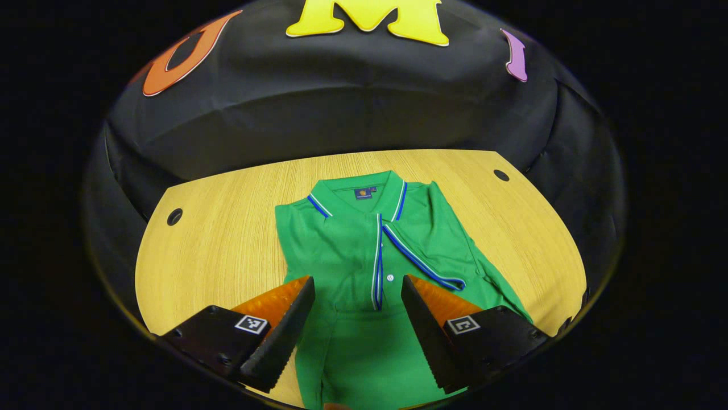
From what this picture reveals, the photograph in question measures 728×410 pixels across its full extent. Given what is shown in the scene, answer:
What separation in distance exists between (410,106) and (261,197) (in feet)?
1.263

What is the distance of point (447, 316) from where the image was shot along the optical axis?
7.8 centimetres

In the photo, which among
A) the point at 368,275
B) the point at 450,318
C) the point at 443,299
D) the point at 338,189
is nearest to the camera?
the point at 450,318

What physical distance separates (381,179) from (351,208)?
0.323 ft

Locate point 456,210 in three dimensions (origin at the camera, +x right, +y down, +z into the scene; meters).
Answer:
(0.166, 0.004, 0.293)

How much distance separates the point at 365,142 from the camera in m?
0.402

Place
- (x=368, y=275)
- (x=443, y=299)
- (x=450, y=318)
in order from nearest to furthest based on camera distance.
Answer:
1. (x=450, y=318)
2. (x=443, y=299)
3. (x=368, y=275)

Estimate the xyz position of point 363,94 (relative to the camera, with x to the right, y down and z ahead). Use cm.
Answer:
(0.0, -26.4, 30.3)

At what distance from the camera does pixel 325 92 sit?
0.284 meters

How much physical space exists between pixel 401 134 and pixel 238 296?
0.485 metres

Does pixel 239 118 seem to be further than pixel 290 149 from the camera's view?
No

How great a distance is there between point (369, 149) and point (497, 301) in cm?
43.8

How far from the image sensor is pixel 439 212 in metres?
0.277

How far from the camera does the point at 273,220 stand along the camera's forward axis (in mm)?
271

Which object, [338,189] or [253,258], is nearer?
[253,258]

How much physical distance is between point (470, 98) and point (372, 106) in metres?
0.259

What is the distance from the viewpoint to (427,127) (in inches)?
15.64

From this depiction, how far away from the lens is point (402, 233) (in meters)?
0.256

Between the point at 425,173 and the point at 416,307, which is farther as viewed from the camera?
the point at 425,173

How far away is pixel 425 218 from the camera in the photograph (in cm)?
27.7

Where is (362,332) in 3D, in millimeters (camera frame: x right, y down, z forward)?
(-1, 156, 160)

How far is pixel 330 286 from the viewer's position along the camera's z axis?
0.201 metres

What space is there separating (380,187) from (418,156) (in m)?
0.174
